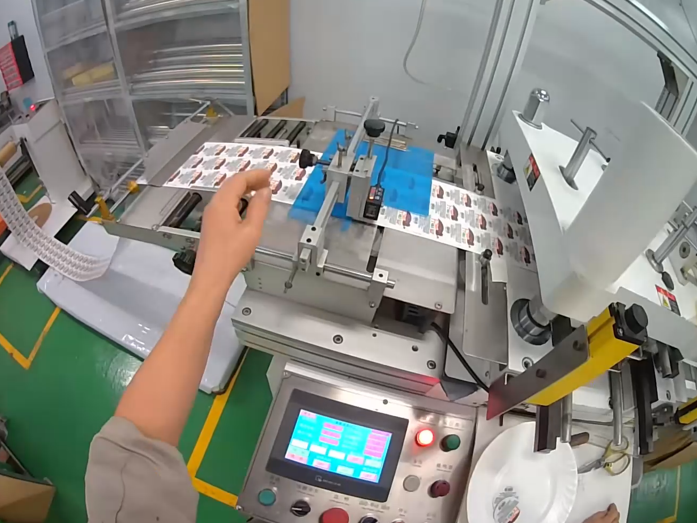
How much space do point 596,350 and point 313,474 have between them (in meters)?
0.427

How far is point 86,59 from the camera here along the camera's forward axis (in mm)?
1159

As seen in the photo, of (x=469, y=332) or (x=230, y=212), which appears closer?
(x=230, y=212)

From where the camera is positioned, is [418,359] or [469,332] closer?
[469,332]

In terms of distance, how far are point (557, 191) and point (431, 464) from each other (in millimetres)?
480

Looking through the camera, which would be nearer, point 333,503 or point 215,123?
point 333,503

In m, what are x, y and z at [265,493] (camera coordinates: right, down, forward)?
(-0.120, 0.356, 0.402)

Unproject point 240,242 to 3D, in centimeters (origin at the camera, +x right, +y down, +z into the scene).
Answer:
(-10.6, -1.9, 31.0)

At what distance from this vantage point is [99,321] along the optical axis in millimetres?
1348

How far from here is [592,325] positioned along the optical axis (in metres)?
0.245

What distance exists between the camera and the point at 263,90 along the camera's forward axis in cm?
123.1

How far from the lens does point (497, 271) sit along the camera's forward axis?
504 millimetres

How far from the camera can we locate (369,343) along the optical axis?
492mm

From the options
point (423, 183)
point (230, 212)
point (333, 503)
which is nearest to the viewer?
point (230, 212)

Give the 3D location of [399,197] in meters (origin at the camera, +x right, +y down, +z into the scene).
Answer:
(0.094, -0.115, 0.587)

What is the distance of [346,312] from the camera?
50.8 centimetres

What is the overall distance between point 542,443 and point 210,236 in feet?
1.687

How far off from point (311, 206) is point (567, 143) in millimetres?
606

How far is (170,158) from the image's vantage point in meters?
0.640

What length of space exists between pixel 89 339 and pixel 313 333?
1.596 meters

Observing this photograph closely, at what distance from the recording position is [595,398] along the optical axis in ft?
1.501

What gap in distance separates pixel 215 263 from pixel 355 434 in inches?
14.08

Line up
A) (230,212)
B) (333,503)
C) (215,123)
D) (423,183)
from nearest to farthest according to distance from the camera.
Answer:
(230,212) → (333,503) → (423,183) → (215,123)
